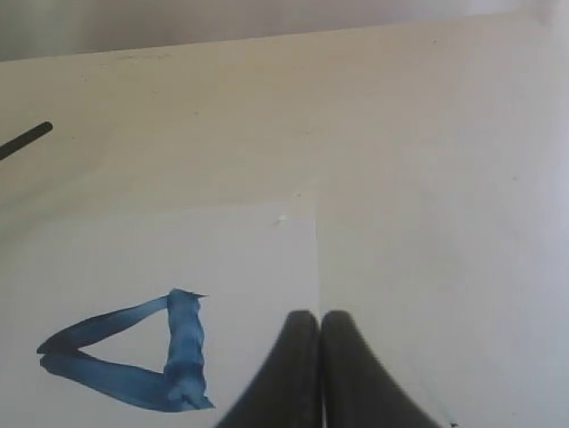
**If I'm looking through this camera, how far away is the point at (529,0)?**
735 mm.

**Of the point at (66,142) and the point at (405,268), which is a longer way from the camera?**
The point at (66,142).

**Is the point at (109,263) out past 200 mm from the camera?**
Yes.

